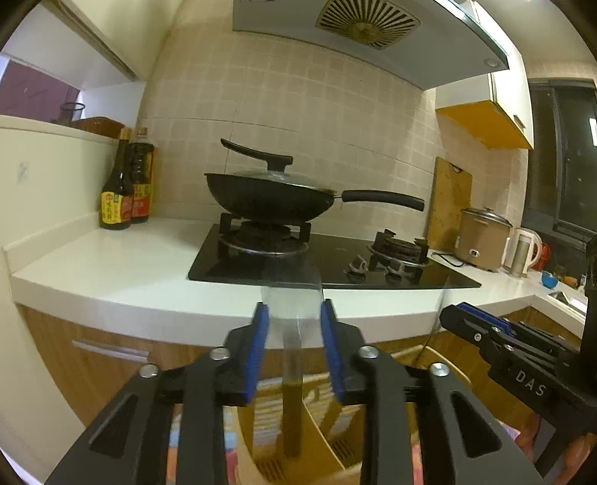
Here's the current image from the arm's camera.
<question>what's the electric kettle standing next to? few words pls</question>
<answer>the rice cooker</answer>
<question>depth from camera for the white counter at [114, 264]
Answer in cm.</question>
<answer>31.3 cm.</answer>
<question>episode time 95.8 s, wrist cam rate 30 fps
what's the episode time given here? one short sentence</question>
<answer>The episode time is 95.8 s.</answer>
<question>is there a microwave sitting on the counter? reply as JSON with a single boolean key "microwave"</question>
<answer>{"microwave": false}</answer>
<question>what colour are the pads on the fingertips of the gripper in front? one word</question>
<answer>Blue</answer>
